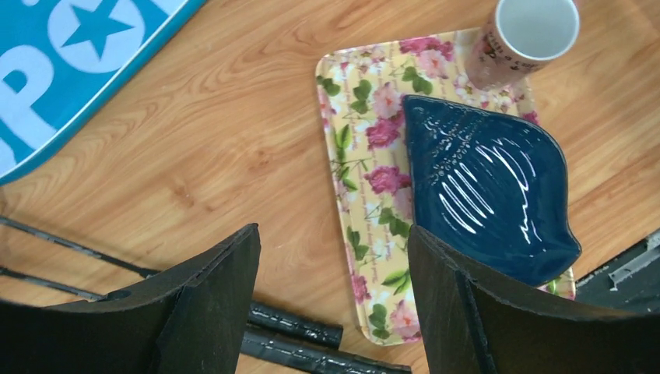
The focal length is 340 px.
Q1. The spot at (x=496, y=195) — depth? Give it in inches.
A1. Around 12.4 in

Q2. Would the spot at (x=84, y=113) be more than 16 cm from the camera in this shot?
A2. Yep

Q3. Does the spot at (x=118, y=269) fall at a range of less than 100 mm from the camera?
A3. Nope

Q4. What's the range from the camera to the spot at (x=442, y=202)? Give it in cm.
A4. Around 31.3 cm

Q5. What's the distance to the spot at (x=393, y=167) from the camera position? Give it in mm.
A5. Around 345 mm

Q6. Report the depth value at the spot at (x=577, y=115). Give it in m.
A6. Around 0.354 m

